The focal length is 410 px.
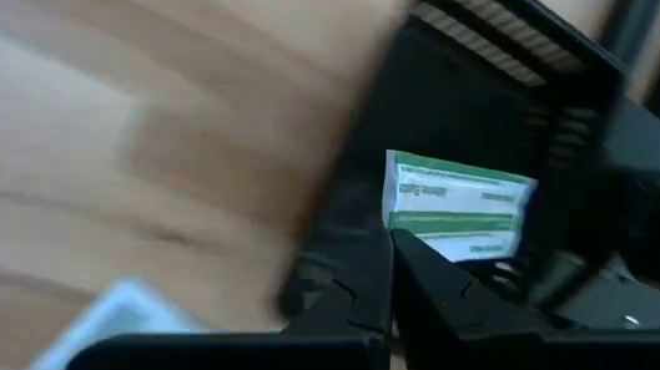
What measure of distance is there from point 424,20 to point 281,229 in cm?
12.7

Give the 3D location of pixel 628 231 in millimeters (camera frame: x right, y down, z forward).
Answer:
(124, 19, 160)

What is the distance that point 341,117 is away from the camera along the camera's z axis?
0.686 feet

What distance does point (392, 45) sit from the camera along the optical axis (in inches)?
7.88

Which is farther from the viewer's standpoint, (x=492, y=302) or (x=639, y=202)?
(x=639, y=202)

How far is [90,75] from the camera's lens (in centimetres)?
18.0

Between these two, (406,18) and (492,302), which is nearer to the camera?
(492,302)

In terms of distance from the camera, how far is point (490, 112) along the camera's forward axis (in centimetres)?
21.9

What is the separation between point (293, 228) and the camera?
0.21m

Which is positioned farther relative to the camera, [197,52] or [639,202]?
[197,52]

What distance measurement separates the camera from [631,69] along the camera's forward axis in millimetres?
235

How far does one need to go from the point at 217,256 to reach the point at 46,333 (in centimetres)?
8.2

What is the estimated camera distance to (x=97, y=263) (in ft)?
0.64

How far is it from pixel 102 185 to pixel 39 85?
0.159ft

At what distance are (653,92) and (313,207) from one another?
0.763ft

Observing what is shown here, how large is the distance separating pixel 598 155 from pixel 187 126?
0.19 metres

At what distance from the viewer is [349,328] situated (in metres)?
0.06

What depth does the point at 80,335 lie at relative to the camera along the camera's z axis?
0.20 m

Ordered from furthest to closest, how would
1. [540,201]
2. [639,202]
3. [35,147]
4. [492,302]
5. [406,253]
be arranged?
[540,201] → [35,147] → [639,202] → [406,253] → [492,302]

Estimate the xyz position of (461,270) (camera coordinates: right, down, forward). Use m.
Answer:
(0.026, 0.017, 0.078)

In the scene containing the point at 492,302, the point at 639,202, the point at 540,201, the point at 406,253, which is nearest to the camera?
the point at 492,302

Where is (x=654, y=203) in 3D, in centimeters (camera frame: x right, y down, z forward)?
(13.2, 0.8, 15.5)

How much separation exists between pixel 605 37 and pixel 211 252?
0.858 feet
